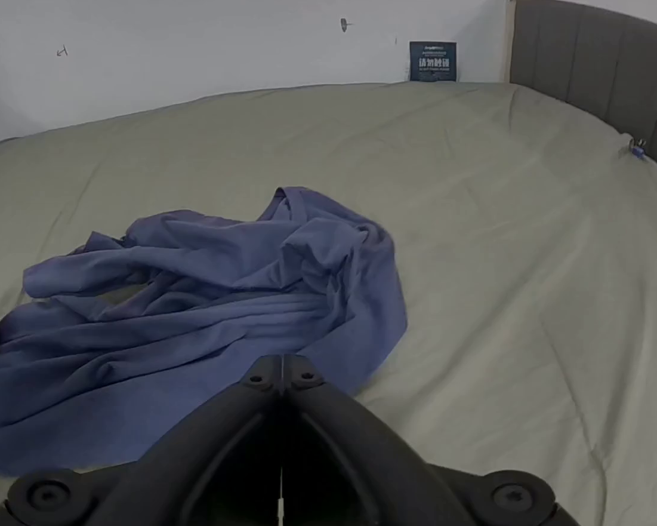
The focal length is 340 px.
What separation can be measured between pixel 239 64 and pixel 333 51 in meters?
0.307

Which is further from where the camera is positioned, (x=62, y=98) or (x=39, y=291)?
(x=62, y=98)

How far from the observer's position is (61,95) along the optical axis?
33.72 inches

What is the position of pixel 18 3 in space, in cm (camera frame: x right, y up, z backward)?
(-106.7, 87.5, -57.5)

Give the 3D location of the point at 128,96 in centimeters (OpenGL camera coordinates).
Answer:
(-67.9, 55.9, -92.0)

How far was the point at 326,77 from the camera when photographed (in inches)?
39.09

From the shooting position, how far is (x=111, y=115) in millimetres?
953

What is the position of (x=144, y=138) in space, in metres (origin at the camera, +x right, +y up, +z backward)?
(-0.429, 0.285, -0.672)

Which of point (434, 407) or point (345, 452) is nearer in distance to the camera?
point (345, 452)

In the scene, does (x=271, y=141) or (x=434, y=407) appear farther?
(x=271, y=141)

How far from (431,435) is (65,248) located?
49.4cm

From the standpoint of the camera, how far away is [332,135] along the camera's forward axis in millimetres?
613

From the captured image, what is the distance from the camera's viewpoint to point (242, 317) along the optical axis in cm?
27.7

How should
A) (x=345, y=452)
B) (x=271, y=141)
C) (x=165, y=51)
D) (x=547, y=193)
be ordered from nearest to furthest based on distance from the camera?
(x=345, y=452) < (x=547, y=193) < (x=271, y=141) < (x=165, y=51)

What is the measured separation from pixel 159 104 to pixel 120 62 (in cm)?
20.7

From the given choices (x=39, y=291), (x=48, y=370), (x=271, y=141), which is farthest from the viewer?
(x=271, y=141)

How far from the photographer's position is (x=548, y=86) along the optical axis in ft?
2.497

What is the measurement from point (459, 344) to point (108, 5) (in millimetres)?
1257

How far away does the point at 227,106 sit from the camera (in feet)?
2.633

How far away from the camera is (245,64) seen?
92.4cm

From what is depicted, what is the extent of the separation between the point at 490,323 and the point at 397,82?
0.903m

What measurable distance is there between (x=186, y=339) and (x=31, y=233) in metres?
0.402

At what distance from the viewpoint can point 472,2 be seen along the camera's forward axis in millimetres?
851
